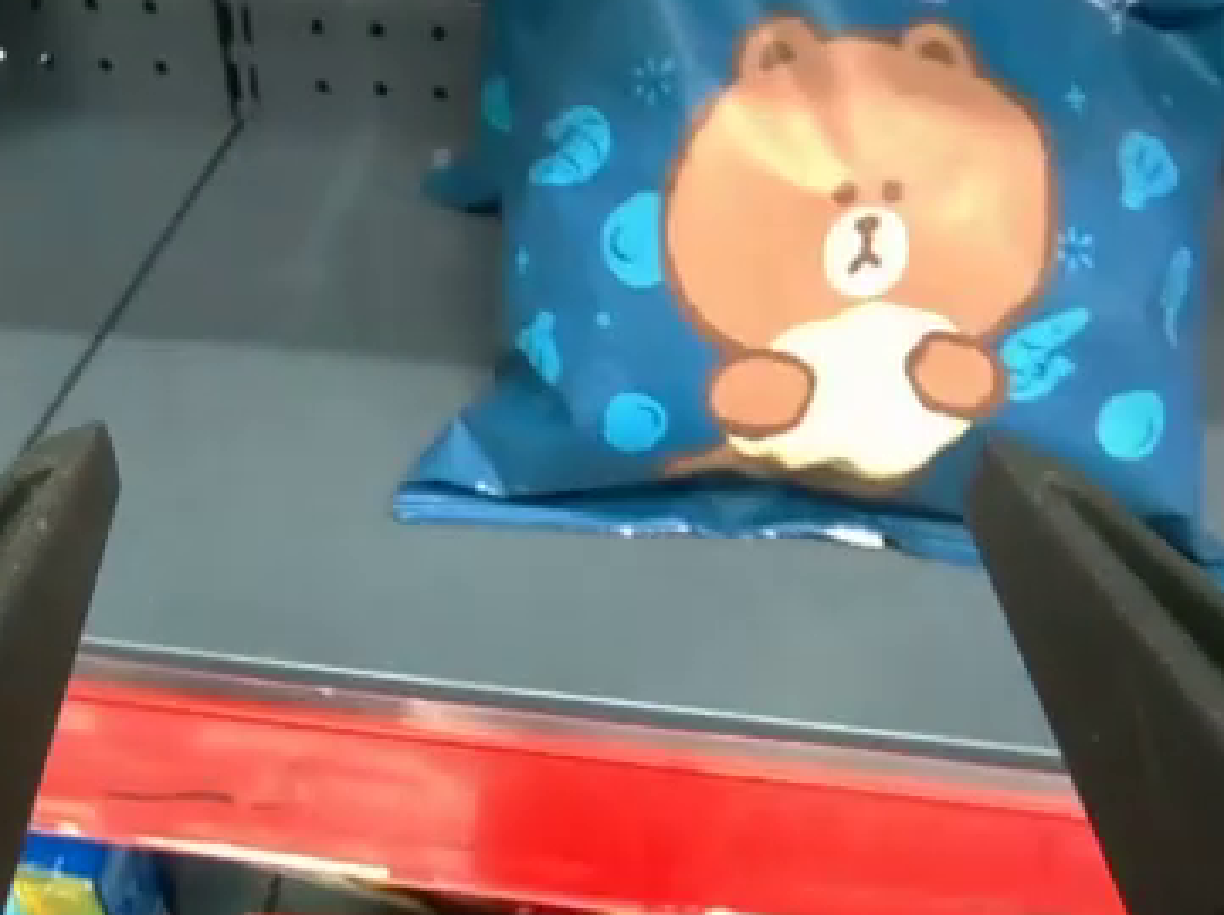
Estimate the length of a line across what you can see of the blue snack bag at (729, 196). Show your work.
Real span ≈ 24.8 cm
Edge pixels: (434, 176), (1205, 230)
Apparent span = √((1205 - 434)² + (230 - 176)²) = 773 px
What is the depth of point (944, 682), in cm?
26.1
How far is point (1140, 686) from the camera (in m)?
0.092
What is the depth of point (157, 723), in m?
0.257
